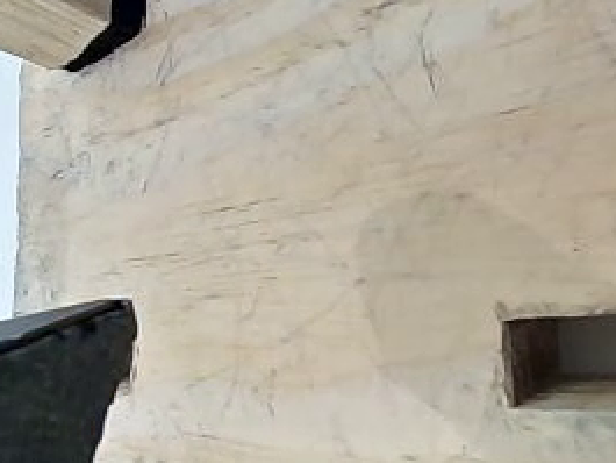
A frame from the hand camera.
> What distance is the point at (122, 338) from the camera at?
3.8 inches.
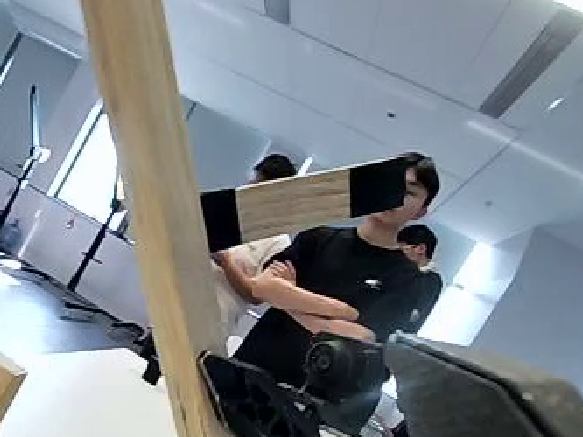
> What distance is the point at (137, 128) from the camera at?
9.4 inches.
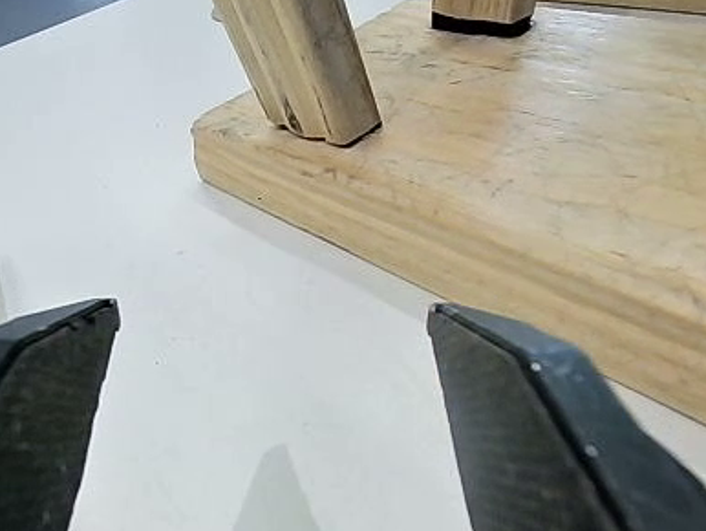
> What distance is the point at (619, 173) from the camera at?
6.0 inches.
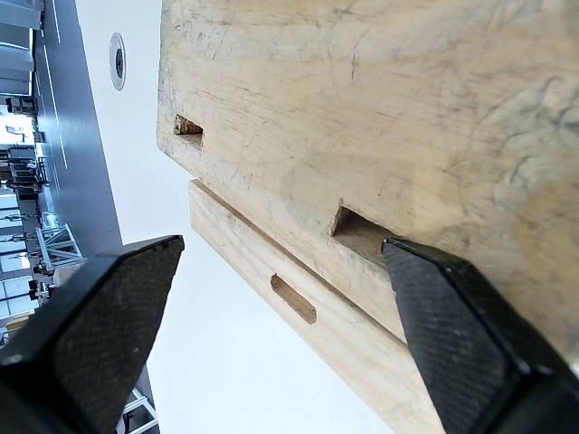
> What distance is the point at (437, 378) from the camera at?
2.6 inches.
